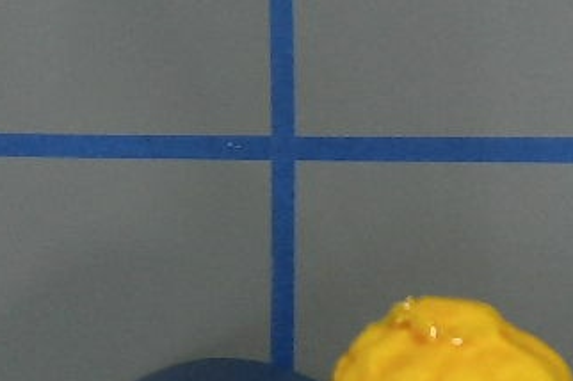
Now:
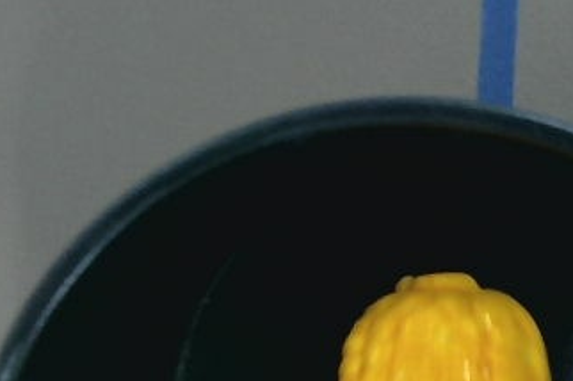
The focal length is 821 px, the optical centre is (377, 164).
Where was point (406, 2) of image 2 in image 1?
[221, 253]
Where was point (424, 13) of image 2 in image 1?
[233, 260]
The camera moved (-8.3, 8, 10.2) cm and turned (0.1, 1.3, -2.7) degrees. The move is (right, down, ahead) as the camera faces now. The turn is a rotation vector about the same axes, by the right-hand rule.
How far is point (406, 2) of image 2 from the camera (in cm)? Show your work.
Same point in image 1: (221, 253)
Lens distortion: small
Without the rotation = (221, 253) rotated by (-0.1, -1.3, 2.7) degrees = (198, 247)
Shift in y = 247 - 2 = 245 px
Pixels from centre = 247 - 164 = 83 px
Depth = (focal length * move down - pixels from centre * move ahead) / shift = (821 * 8 - 83 * 10.2) / 245 = (6568 - 846.6) / 245 = 5721.4 / 245 = 23.4 cm
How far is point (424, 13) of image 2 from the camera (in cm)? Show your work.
Same point in image 1: (233, 260)
Lens distortion: small
Without the rotation = (233, 260) rotated by (-0.1, -1.3, 2.7) degrees = (209, 255)
Shift in y = 255 - 13 = 242 px
Pixels from centre = 255 - 164 = 91 px
Depth = (focal length * move down - pixels from centre * move ahead) / shift = (821 * 8 - 91 * 10.2) / 242 = (6568 - 928.2) / 242 = 5639.8 / 242 = 23.3 cm
